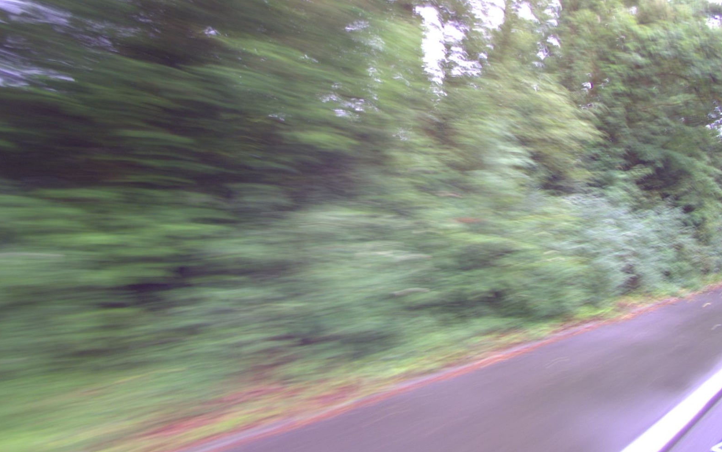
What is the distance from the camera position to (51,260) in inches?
117

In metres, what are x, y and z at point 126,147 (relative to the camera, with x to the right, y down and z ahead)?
(-1.91, -0.62, 3.71)

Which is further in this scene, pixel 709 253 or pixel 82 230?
pixel 709 253

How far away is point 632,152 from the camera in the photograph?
13258mm

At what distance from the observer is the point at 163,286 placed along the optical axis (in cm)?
417

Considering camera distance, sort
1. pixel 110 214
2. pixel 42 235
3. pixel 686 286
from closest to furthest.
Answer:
pixel 42 235
pixel 110 214
pixel 686 286

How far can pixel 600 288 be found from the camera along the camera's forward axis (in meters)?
7.51

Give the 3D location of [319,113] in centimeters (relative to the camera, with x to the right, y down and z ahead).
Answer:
(-47, -123, 516)

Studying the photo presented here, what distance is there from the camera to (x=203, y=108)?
12.1 feet

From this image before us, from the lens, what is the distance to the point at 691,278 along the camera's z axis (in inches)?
421

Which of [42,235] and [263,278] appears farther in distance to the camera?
[263,278]

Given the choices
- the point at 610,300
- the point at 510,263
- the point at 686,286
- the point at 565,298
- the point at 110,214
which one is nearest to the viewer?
the point at 110,214

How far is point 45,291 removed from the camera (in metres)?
3.54

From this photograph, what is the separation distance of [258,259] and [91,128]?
2.09 m

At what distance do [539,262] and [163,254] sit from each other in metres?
5.02

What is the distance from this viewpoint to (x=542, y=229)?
696cm

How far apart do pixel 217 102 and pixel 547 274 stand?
16.8 ft

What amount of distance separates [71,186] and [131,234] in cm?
86

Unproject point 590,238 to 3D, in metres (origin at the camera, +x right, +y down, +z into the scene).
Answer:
(3.87, 0.19, 7.69)

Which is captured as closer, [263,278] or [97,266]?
[97,266]

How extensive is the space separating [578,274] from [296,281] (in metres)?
5.83

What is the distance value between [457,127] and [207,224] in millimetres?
4441

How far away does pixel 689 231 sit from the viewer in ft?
40.5
